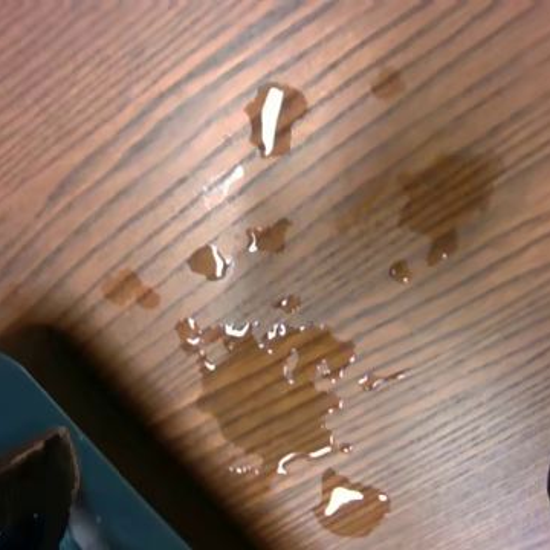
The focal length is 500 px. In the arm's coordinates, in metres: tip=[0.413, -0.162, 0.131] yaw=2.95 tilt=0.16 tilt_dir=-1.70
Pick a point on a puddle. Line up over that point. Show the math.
Puddle: pixel (271, 388)
Going straight down, the gripper lands at: (314, 270)
Offset right in the image: about -0.021 m
Offset up in the image: about -0.060 m
Image right, in the arm's axes = (cos(yaw), sin(yaw)) = (cos(2.95), sin(2.95)) = (-0.982, 0.190)
Image up, in the arm's axes = (-sin(yaw), cos(yaw)) = (-0.190, -0.982)
Move = offset right * image right + offset up * image up = -0.021 * (-0.982, 0.190) + (-0.060) * (-0.190, -0.982) = (0.032, 0.055) m
New position = tip + move = (0.413, -0.162) + (0.032, 0.055) = (0.445, -0.107) m
Distance to move = sqrt(0.032^2 + 0.055^2) = 0.064 m
Lined up before moving (within 0.02 m)? 0.064 >= 0.02, so no
